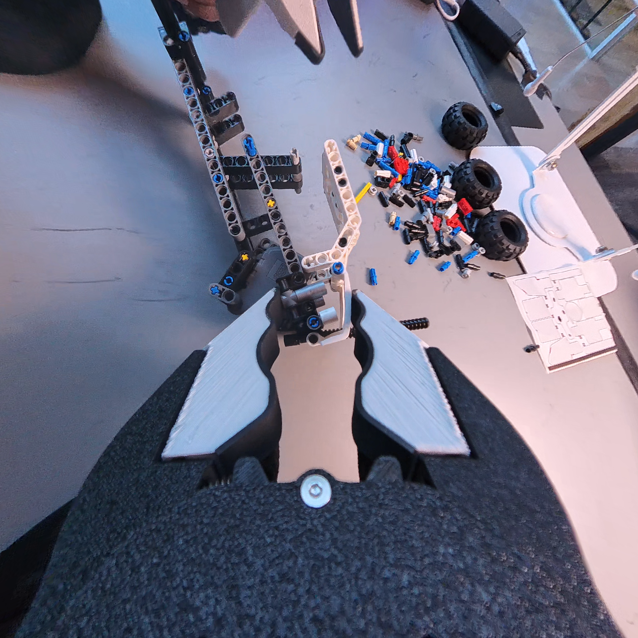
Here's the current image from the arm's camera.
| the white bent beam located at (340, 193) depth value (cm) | 13.7 |
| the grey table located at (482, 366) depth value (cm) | 24.9 |
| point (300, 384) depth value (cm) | 19.2 |
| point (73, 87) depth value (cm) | 20.2 |
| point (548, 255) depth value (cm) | 32.3 |
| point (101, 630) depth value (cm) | 3.7 |
